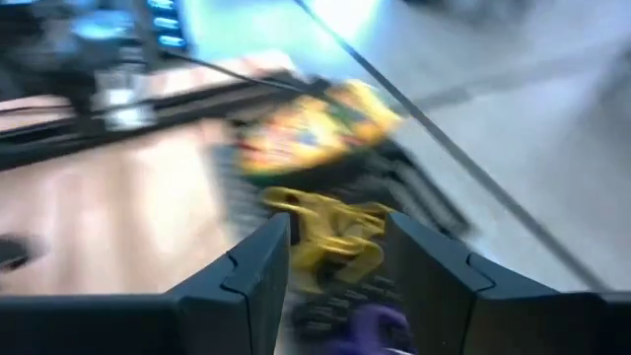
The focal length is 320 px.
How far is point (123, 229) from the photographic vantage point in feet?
1.441

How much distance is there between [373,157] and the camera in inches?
12.25

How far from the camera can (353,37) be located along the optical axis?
244.9 cm

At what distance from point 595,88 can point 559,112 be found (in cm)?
48.0

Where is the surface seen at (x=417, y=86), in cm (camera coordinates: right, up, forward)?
(67.8, 59.5, 209.8)

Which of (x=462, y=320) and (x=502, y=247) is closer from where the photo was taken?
(x=462, y=320)

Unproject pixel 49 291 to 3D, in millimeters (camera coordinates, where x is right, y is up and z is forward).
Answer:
(-315, -136, 381)

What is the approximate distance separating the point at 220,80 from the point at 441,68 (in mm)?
2014

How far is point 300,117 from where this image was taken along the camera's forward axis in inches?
13.32

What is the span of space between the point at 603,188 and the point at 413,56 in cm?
139.1

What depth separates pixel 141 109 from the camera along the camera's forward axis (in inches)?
22.05

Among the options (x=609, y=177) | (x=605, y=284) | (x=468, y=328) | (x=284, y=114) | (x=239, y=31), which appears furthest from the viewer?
(x=239, y=31)

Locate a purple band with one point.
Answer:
(380, 320)

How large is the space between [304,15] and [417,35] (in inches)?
36.76

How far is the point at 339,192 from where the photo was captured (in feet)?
1.011

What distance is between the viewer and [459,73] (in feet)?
7.313

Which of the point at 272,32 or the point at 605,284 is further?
the point at 272,32

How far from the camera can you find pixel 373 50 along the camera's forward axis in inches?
92.21
